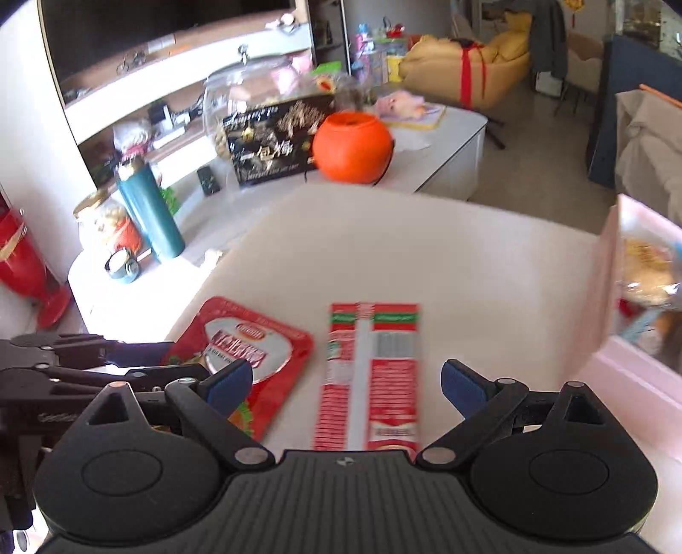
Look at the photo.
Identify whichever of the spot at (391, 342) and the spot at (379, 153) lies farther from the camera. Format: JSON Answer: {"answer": "spot at (379, 153)"}
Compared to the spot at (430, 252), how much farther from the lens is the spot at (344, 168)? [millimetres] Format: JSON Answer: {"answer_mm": 258}
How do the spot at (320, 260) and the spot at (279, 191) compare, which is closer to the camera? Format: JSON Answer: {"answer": "spot at (320, 260)"}
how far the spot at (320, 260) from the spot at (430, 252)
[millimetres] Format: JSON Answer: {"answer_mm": 99}
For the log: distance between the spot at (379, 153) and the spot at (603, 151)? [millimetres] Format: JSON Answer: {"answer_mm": 1575}
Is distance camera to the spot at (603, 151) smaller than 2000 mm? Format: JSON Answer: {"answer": true}
